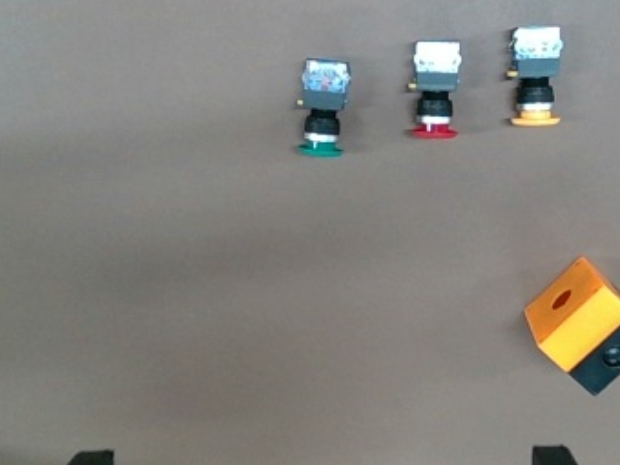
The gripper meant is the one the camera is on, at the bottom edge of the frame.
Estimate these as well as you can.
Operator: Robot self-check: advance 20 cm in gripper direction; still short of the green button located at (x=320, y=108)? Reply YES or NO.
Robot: YES
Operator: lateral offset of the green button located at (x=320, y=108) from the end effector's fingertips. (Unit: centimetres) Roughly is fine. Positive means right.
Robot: -3
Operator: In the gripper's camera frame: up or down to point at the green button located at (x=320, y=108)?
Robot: up
